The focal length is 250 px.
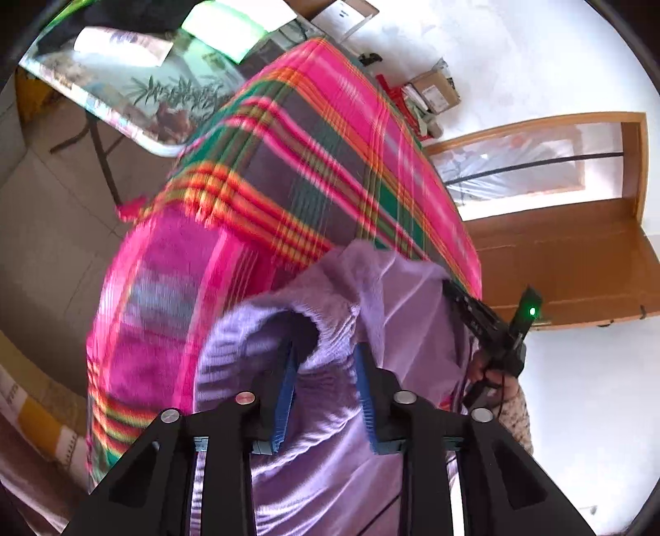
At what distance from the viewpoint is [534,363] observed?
1.120m

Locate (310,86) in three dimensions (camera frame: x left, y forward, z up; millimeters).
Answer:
(17, 185, 183)

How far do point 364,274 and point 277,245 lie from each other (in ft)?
0.182

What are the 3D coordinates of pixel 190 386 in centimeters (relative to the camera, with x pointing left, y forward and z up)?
(6.9, 10.6, -5.1)

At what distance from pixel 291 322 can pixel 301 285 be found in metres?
0.027

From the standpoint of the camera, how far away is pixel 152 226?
0.391 ft

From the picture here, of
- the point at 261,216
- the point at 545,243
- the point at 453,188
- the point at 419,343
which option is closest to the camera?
the point at 261,216

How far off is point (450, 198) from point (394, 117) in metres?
0.247

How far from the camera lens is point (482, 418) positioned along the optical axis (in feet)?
0.202

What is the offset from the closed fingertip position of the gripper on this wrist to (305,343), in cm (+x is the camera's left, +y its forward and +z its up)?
(1.1, -0.8, 0.5)

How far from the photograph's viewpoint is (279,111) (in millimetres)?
156

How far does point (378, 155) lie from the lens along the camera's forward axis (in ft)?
0.868

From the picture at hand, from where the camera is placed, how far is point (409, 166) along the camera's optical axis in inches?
13.21

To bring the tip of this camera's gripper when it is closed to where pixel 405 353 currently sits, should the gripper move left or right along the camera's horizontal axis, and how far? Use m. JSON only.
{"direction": "right", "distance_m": 0.073}

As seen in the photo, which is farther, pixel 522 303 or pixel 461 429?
pixel 522 303

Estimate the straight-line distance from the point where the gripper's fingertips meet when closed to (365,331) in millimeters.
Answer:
24

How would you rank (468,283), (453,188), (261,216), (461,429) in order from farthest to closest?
(453,188) > (468,283) > (261,216) > (461,429)

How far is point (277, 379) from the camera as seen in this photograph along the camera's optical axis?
8.7 cm

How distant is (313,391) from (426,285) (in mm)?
221

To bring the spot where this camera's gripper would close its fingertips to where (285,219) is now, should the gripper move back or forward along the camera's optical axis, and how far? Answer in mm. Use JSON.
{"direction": "forward", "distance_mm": 28}

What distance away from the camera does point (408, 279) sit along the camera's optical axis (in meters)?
0.244

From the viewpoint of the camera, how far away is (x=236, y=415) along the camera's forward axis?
67 millimetres

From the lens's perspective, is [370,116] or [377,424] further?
[370,116]

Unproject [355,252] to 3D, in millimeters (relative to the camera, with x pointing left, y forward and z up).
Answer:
(-18, 167, 20)

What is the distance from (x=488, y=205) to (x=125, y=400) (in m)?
2.181

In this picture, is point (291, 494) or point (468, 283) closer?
point (291, 494)

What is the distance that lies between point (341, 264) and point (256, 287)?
5.3 centimetres
